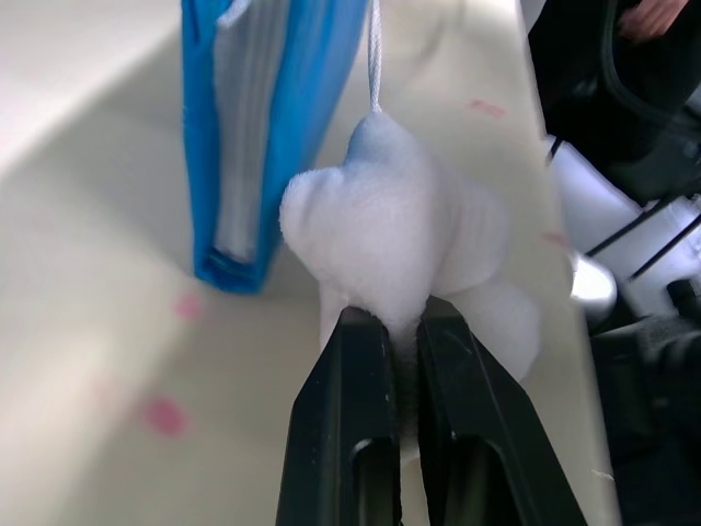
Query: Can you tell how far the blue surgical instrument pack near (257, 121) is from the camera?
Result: about 0.089 metres
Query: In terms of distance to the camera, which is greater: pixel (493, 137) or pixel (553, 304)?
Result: pixel (493, 137)
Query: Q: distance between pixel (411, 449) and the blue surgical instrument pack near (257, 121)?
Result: about 0.072 metres
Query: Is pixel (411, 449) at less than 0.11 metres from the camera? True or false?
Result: true
